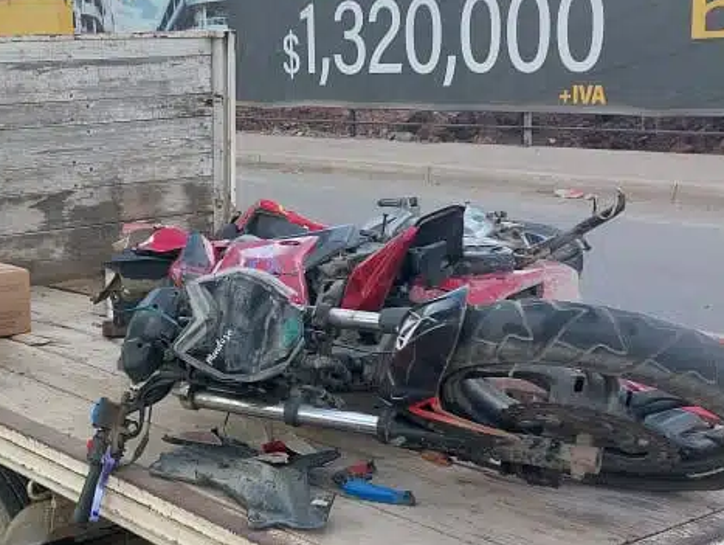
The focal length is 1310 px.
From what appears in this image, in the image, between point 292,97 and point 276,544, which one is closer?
point 276,544

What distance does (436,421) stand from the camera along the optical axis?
3.01 meters

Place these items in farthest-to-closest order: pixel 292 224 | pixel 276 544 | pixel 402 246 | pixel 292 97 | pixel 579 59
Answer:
pixel 292 97
pixel 579 59
pixel 292 224
pixel 402 246
pixel 276 544

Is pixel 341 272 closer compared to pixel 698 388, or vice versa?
pixel 698 388

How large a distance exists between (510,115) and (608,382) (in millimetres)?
15357

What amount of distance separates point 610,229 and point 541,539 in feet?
32.0

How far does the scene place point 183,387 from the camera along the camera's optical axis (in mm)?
3311

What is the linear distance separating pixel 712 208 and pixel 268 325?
1081cm

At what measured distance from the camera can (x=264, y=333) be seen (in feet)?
10.4

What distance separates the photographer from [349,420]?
3005 millimetres

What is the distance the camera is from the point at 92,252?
5.70m

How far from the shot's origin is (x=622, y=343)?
270cm

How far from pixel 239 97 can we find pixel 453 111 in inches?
165

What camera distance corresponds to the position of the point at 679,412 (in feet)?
9.68

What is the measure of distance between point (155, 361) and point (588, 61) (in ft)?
43.1

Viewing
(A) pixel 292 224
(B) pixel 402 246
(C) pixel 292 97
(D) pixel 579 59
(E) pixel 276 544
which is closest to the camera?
(E) pixel 276 544

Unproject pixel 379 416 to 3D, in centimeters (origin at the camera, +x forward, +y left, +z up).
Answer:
(300, -4, -33)

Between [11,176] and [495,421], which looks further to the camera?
[11,176]

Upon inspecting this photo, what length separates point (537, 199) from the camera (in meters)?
14.1

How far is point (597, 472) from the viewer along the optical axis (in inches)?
113

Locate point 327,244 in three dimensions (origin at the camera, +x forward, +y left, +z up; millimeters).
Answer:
(3745, 100, 78)

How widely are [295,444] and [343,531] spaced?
28.9 inches

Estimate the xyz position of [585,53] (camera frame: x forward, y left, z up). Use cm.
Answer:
(1579, -251, 250)
